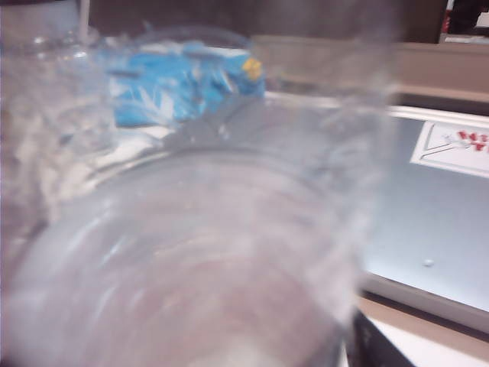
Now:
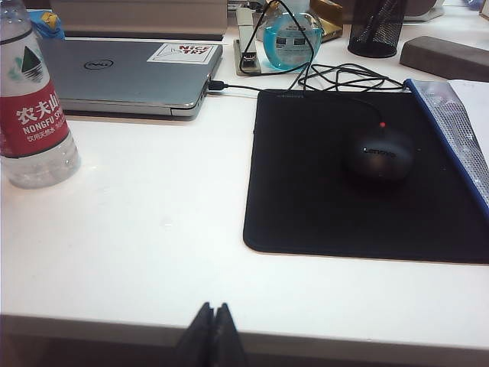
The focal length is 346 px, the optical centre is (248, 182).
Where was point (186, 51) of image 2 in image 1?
[477, 146]
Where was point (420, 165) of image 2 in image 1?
out of view
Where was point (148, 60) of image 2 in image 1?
[412, 158]
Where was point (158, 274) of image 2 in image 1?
out of view
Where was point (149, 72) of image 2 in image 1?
[426, 194]
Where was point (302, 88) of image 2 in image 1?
out of view
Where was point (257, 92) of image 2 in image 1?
out of view
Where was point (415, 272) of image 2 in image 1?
out of view
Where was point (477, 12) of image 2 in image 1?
out of view
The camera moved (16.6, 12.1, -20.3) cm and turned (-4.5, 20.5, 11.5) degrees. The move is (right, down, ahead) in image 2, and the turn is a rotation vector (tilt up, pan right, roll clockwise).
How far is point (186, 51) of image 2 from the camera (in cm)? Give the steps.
Match in image 1: (477, 146)
Lens distortion: small
With the camera's turn undone = (477, 146) rotated by (4.5, -20.5, -11.5) degrees = (318, 97)
Shift in x = 318 - 186 = 132 px
Pixels from centre = 318 - 248 = 70 px
Depth = (focal length * move right - pixels from centre * move ahead) / shift = (346 * 16.6 - 70 * (-20.3)) / 132 = (5743.6 - (-1421)) / 132 = 7164.6 / 132 = 54.3 cm
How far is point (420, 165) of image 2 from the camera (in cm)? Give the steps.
Match in image 1: out of view, so can't triangulate
Depth by eye: about 33.3 cm
